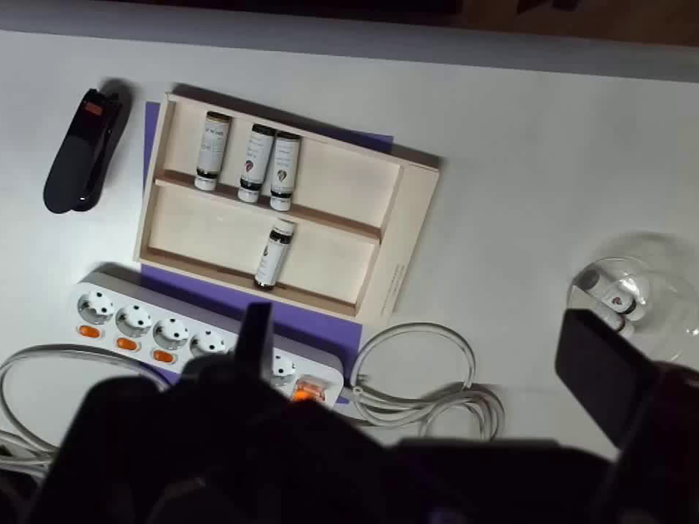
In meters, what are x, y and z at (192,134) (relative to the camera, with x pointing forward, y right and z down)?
(0.557, -0.166, -0.135)

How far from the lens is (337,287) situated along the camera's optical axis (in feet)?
1.989

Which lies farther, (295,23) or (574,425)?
(574,425)

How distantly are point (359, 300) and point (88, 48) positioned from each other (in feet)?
1.265

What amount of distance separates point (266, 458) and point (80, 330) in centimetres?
59.6

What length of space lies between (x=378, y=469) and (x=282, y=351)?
530 mm

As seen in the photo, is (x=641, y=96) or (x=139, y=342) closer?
(x=641, y=96)

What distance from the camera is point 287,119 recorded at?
0.557 meters

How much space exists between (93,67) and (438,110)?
0.358 metres

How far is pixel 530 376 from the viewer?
666 mm

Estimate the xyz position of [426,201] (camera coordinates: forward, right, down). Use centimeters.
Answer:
(56.3, 7.9, -6.3)

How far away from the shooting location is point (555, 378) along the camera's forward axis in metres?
0.669

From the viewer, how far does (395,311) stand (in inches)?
24.66

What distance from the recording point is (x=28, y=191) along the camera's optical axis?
57.0 centimetres

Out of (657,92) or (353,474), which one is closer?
(353,474)

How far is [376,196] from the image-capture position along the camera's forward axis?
579mm

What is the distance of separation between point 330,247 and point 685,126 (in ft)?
1.290

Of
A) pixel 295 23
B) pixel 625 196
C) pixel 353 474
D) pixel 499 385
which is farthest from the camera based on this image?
pixel 499 385

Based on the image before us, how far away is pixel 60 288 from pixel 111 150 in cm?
18.0

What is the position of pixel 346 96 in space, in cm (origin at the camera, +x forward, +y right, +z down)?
(55.3, -0.4, -17.1)

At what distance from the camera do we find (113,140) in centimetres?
55.3

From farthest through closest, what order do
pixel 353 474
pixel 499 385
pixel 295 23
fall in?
pixel 499 385 > pixel 295 23 > pixel 353 474

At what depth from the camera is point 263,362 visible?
5.15 inches
